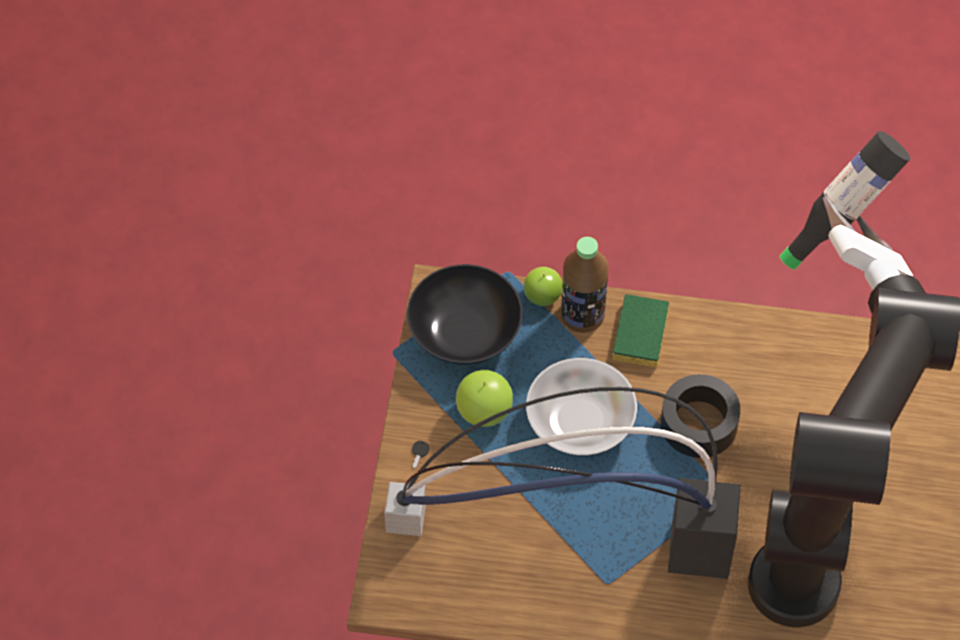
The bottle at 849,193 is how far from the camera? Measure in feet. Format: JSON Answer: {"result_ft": 10.9}
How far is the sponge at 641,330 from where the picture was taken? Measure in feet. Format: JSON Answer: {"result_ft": 11.7}
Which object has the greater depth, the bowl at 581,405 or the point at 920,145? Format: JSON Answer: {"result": "point at 920,145"}
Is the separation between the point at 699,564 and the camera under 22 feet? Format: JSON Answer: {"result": true}
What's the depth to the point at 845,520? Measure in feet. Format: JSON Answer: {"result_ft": 10.4}
